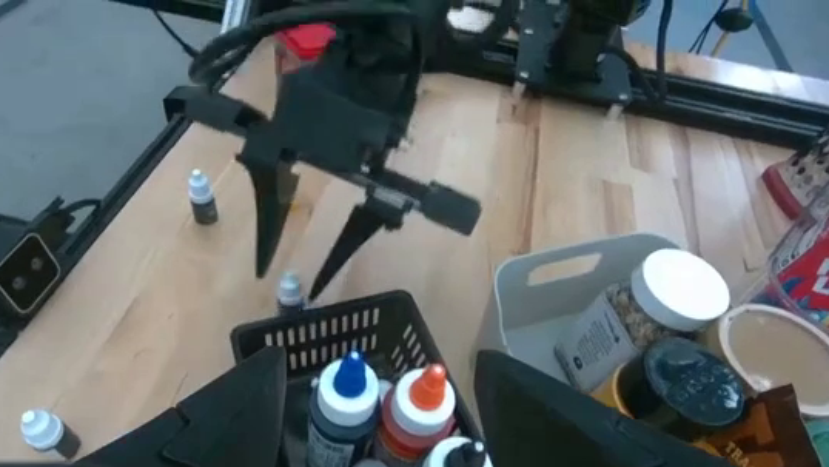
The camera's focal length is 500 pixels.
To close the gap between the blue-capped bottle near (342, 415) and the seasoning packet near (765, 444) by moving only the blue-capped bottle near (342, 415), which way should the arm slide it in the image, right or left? Right
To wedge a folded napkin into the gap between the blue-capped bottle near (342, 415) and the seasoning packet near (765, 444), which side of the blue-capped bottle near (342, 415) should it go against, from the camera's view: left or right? Right
